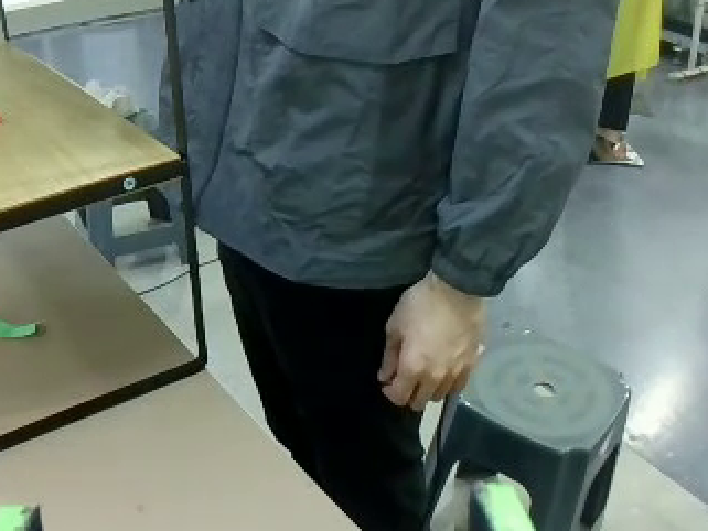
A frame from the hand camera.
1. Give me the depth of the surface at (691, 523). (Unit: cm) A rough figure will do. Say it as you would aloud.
One hundred forty-one centimetres
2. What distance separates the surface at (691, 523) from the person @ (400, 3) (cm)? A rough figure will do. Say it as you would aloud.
One hundred twenty-seven centimetres
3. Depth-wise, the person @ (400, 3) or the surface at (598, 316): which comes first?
The person @ (400, 3)
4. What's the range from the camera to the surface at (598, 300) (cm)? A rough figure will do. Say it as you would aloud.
Two hundred seven centimetres
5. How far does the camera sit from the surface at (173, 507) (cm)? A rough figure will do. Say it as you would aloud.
Forty-four centimetres
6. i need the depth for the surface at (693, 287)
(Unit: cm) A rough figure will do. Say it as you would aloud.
Two hundred fifteen centimetres
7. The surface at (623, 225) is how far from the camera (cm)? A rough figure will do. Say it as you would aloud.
Two hundred forty-five centimetres
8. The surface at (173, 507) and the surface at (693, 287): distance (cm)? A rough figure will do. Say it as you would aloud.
Two hundred two centimetres
